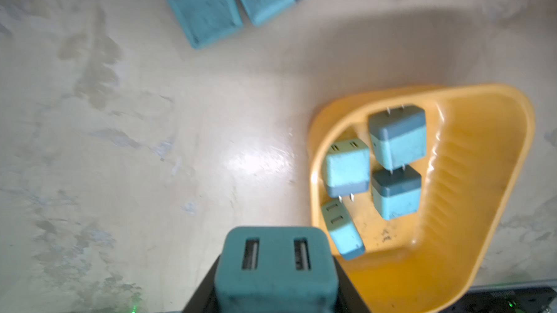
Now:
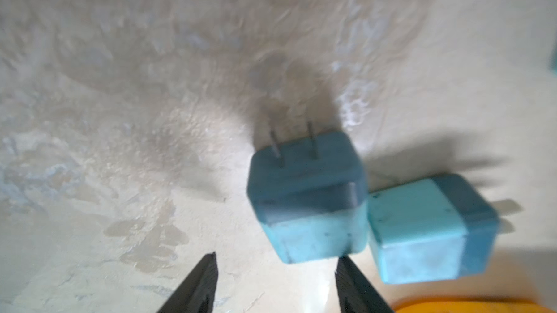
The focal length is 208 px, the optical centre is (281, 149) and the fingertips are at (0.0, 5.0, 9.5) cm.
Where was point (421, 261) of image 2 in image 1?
out of view
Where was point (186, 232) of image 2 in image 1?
[121, 45]
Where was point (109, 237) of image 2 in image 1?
[61, 61]
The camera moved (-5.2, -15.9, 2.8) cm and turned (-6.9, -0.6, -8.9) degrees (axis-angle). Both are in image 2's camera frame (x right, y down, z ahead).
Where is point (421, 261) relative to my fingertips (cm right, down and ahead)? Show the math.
Match in image 1: out of view, so can't triangulate
Depth by eye ≈ 8.9 cm
Right of the camera ≈ 6.0 cm
Down from the camera ≈ 4.5 cm
Offset = (right, down, depth) - fingertips = (6.0, 4.5, 8.9) - (0.0, 5.0, 9.5) = (6.0, -0.5, -0.6) cm
Between the fingers? no
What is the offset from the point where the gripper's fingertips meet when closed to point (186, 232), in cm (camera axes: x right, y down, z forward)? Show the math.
Match in image 1: (121, 45)
Lens distortion: small
Corrected for the turn = (121, 45) rotated by (6.9, 0.6, 8.9) degrees = (133, -13)
Disparity in y = -13 - 232 = -245 px
Pixels from centre = -13 - 149 = -162 px
Depth = (focal length · move down - pixels from centre · move ahead) / disparity = (208 · (-15.9) - (-162) · 2.8) / (-245) = (-3307.2 - (-453.6)) / (-245) = -2853.6 / (-245) = 11.6 cm
Right of the camera ≈ -5.3 cm
Down from the camera ≈ 4.4 cm
Offset = (right, down, depth) - fingertips = (-5.3, 4.4, 11.6) - (0.0, 5.0, 9.5) = (-5.3, -0.6, 2.1) cm
Between the fingers? no
